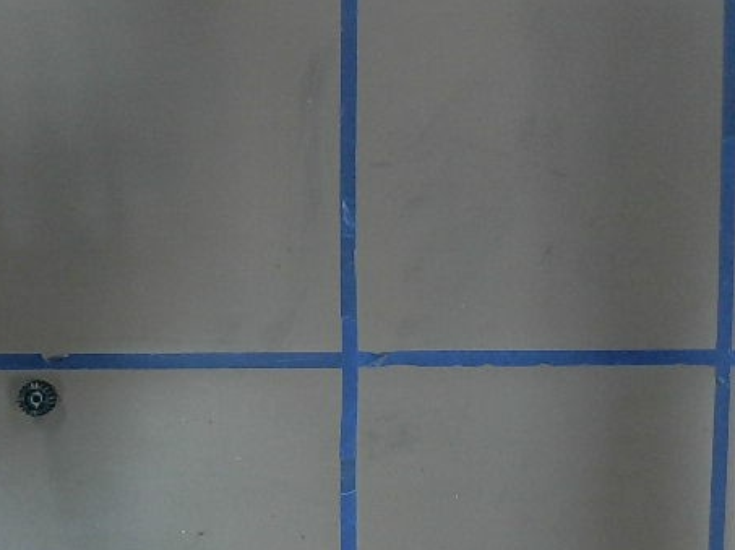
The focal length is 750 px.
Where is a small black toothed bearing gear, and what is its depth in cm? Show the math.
Pixel: (36, 399)
Endpoints: (17, 398), (57, 398)
Span in the image = 57 - 17 = 40 px
Real span ≈ 2.4 cm
Distance from the camera = focal length * real span / span in the image = 750 * 2.4 / 40 = 45.0 cm
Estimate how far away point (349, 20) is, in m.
0.457
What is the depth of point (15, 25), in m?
0.452
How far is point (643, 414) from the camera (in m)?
0.480
